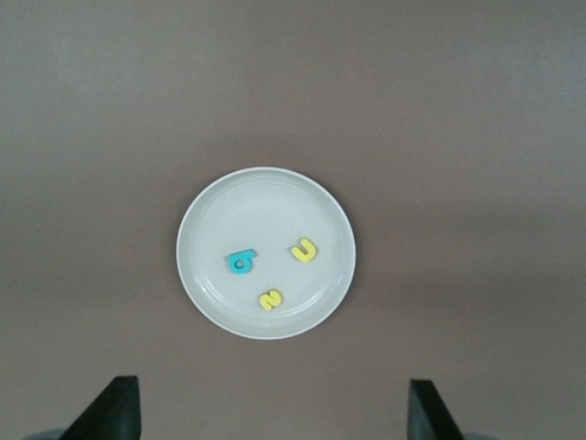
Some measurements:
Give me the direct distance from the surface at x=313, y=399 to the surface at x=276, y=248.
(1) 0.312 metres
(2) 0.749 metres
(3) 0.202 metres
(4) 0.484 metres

3

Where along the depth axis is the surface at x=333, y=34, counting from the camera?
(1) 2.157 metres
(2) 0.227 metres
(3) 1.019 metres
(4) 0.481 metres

4

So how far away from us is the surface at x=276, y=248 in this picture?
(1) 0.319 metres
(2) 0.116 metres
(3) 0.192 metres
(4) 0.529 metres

4

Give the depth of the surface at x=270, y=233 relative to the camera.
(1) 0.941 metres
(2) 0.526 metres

2

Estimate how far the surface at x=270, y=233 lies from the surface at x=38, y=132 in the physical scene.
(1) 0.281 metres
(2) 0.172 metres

1

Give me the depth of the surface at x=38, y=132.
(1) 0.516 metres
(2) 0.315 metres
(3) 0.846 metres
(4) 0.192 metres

1

